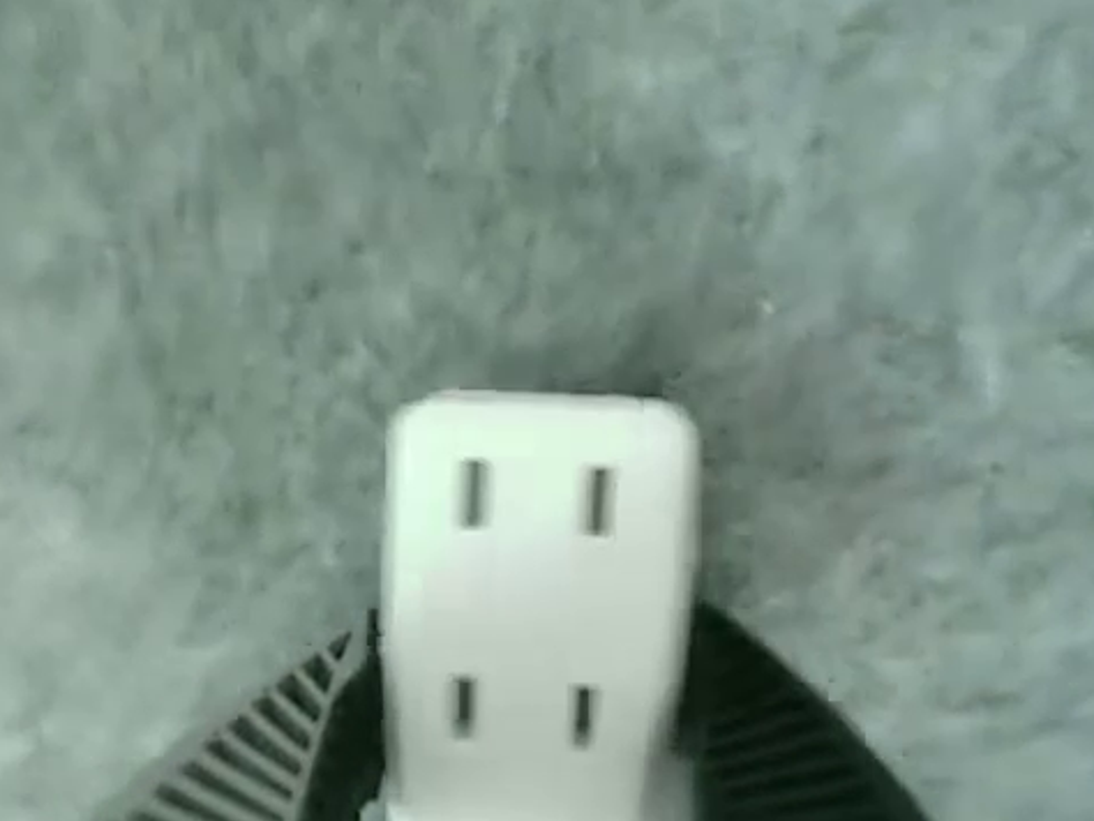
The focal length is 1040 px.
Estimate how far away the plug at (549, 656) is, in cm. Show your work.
True size ≈ 2.9 cm
Edge pixels: (385, 650), (684, 661)
Size in the image = √((684 − 385)² + (661 − 650)²) = 299 px
Distance from the camera = focal length × true size ÷ size in the image = 1040 × 2.9 ÷ 299 = 10.1 cm
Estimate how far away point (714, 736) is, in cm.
10.0
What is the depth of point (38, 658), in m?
0.13
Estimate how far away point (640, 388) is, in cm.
12.1
